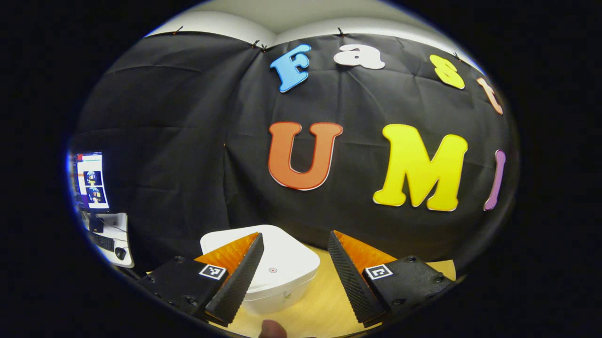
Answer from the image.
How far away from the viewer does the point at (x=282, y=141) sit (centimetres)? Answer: approximately 58.8 cm
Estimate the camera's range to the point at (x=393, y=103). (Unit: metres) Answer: approximately 0.389 m
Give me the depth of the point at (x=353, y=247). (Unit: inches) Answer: approximately 4.2 in
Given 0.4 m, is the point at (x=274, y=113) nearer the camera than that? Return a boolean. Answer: false
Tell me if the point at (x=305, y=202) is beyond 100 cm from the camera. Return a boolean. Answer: false
